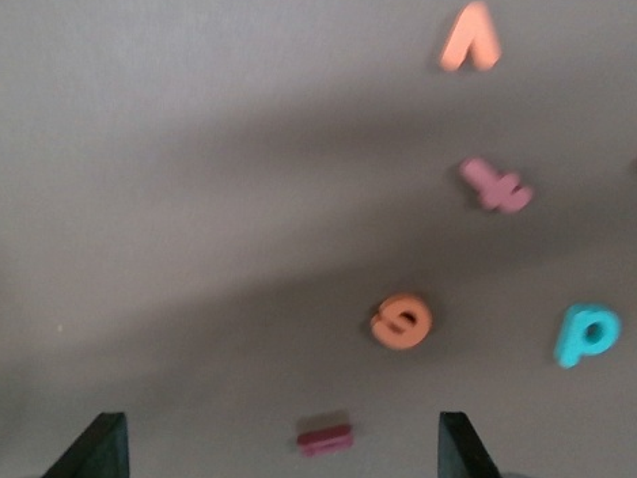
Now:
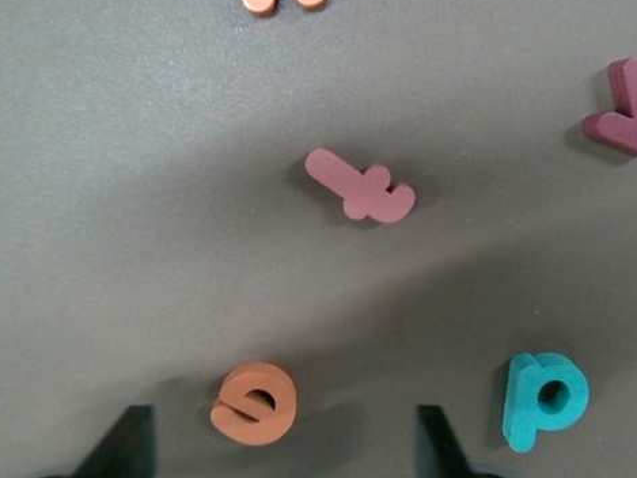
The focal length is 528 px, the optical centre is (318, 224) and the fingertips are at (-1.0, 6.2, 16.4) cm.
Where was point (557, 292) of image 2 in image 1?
[607, 265]
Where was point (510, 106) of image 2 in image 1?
[598, 141]
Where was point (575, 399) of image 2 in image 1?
[607, 336]
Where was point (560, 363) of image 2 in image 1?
[602, 311]
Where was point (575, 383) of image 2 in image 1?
[609, 325]
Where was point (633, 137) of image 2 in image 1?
out of view
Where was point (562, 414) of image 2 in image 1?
[598, 345]
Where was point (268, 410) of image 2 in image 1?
[411, 326]
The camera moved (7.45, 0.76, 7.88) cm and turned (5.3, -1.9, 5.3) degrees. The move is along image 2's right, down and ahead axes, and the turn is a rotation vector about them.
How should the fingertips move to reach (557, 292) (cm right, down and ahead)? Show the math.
In image 1: (607, 265)
Lens distortion: small
With the camera's turn undone = (607, 265) rotated by (-5.3, 1.9, -5.3) degrees = (638, 287)
Shift in x = 638 - 557 = 81 px
Pixels from centre = 638 - 318 = 320 px
Depth = (focal length * move right - pixels from centre * move ahead) / shift = (528 * 7.45 - 320 * 7.88) / 81 = (3933.6 - 2521.6) / 81 = 1412 / 81 = 17.4 cm
Right of the camera = (x - centre x) * depth / focal length = (557 - 318) * 17.4 / 528 = 7.9 cm
Down from the camera = (y - centre y) * depth / focal length = (292 - 224) * 17.4 / 528 = 2.2 cm
Offset = (right, down, depth) - fingertips = (7.9, 2.2, 17.4) - (-1.0, 6.2, 16.4) = (8.9, -4.0, 1.0) cm
Between the fingers? no
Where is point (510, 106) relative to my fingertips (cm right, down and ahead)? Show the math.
In image 1: (598, 141)
Lens distortion: small
With the camera's turn undone = (598, 141) rotated by (-5.3, 1.9, -5.3) degrees = (610, 163)
Shift in x = 610 - 510 = 100 px
Pixels from centre = 610 - 318 = 292 px
Depth = (focal length * move right - pixels from centre * move ahead) / shift = (528 * 7.45 - 292 * 7.88) / 100 = (3933.6 - 2300.96) / 100 = 1632.64 / 100 = 16.3 cm
Right of the camera = (x - centre x) * depth / focal length = (510 - 318) * 16.3 / 528 = 5.9 cm
Down from the camera = (y - centre y) * depth / focal length = (106 - 224) * 16.3 / 528 = -3.6 cm
Offset = (right, down, depth) - fingertips = (5.9, -3.6, 16.3) - (-1.0, 6.2, 16.4) = (6.9, -9.8, -0.1) cm
Between the fingers? no
